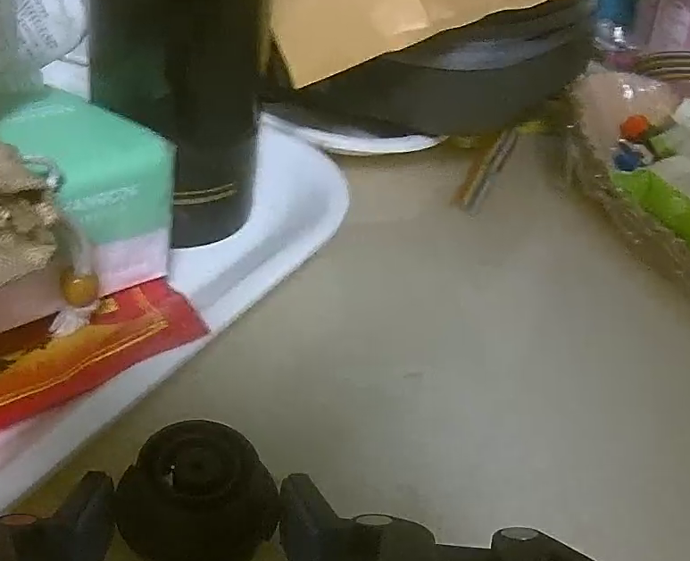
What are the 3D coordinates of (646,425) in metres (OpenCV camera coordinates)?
(0.110, 0.048, 0.216)

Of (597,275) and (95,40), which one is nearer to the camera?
(95,40)

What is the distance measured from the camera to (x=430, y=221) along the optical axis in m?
0.288

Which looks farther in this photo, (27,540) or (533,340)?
(533,340)

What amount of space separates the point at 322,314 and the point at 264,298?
21 mm

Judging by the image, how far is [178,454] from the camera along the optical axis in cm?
13.5

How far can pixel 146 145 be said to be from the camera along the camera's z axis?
0.186 m

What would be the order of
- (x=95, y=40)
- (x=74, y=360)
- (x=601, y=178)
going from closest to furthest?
(x=74, y=360), (x=95, y=40), (x=601, y=178)

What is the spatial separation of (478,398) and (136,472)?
0.119 meters

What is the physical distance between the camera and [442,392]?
0.694ft

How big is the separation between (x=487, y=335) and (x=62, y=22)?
18.5 cm

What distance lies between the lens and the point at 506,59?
28.9cm

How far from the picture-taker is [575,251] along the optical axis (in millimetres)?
293

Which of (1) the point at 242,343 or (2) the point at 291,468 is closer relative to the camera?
(2) the point at 291,468

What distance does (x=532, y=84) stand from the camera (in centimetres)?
31.7

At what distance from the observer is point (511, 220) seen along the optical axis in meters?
0.303

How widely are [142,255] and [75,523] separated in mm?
110

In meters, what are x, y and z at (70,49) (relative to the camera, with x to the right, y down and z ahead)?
(-0.094, -0.085, 0.213)

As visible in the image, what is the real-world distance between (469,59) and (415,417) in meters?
0.161

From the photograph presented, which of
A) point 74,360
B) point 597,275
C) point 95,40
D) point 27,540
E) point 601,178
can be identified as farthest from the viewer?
point 601,178

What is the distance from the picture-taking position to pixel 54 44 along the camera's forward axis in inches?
8.13

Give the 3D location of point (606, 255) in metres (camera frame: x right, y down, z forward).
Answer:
(0.124, -0.014, 0.296)

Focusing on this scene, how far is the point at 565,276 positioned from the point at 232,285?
14.6cm
